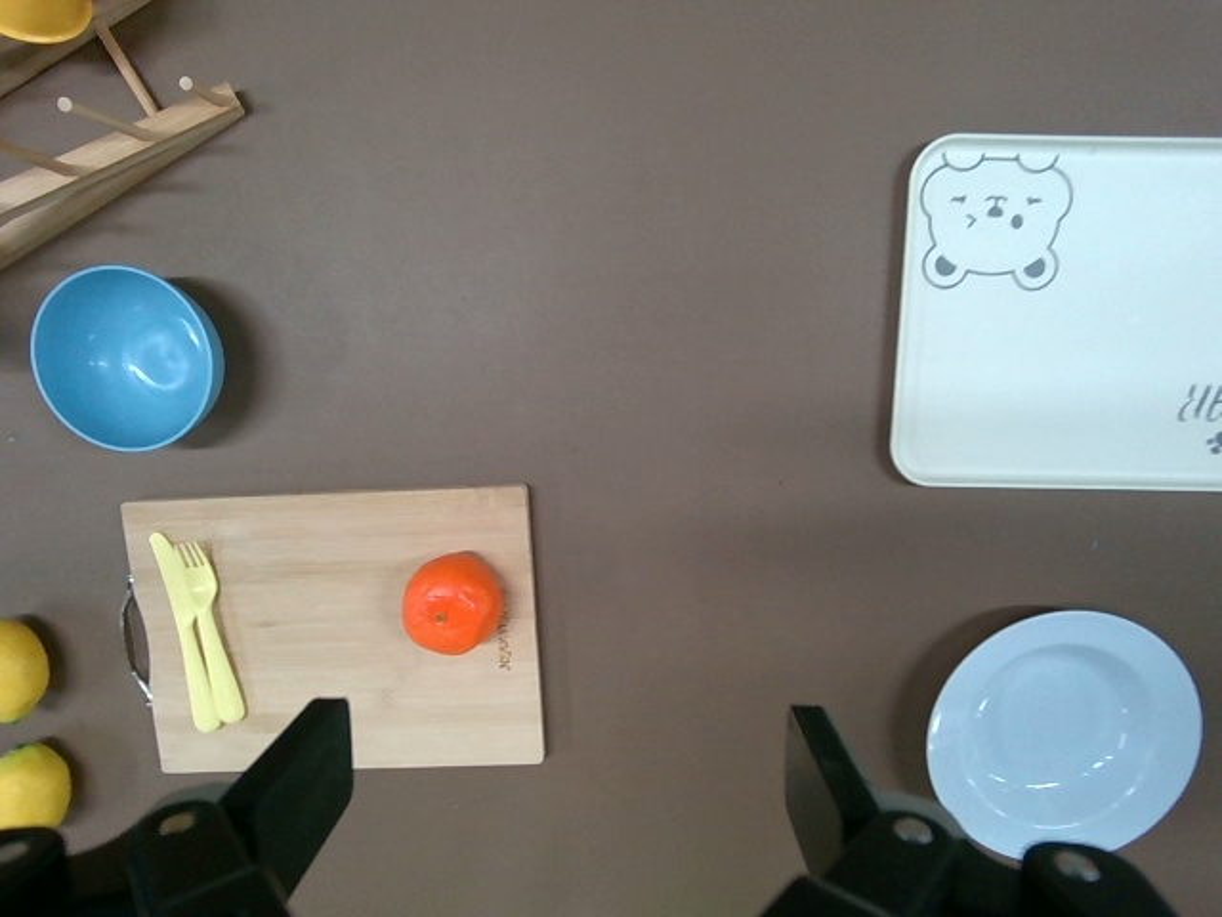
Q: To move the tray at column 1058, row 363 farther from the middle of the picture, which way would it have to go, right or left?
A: Right
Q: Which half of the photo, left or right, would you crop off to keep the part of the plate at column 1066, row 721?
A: Left
